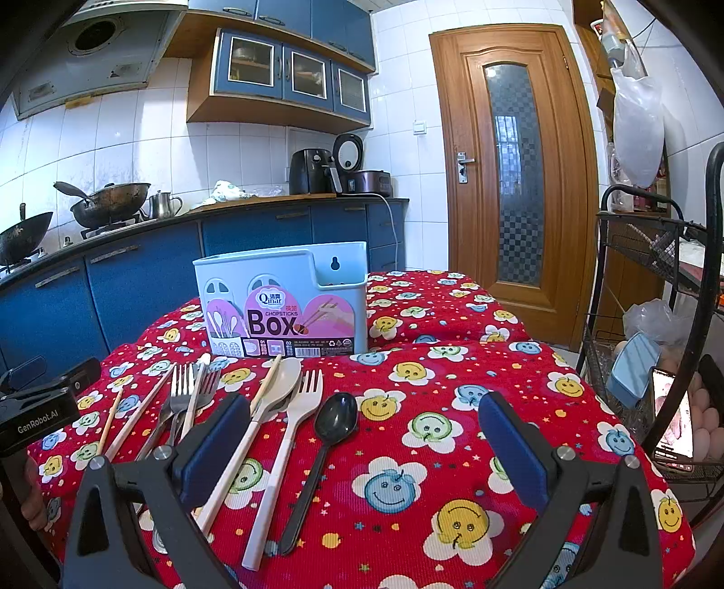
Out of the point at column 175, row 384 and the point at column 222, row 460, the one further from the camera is the point at column 175, row 384.
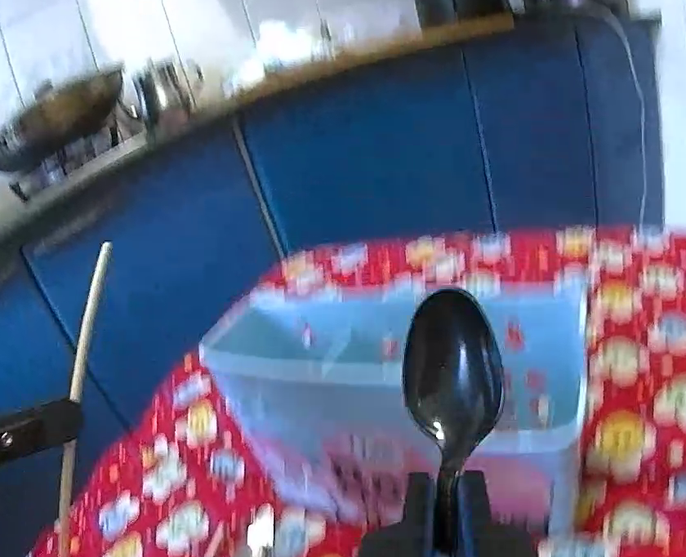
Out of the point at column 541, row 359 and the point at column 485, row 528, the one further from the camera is the point at column 541, row 359.
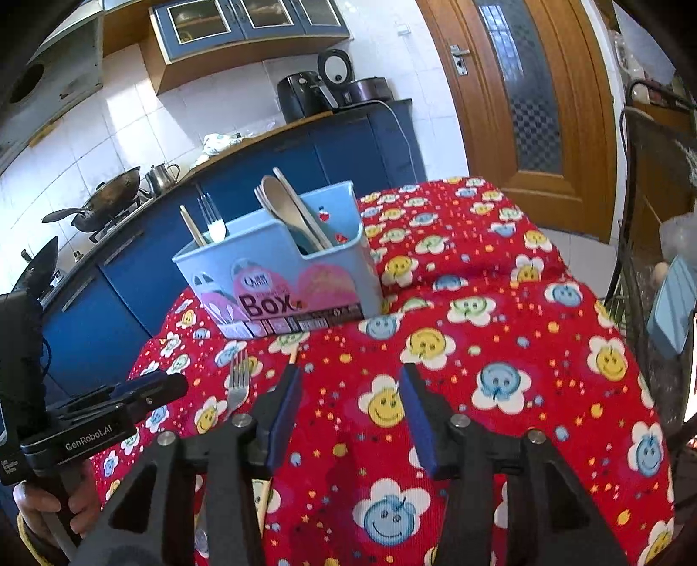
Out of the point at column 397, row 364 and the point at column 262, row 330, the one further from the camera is the point at column 262, row 330.
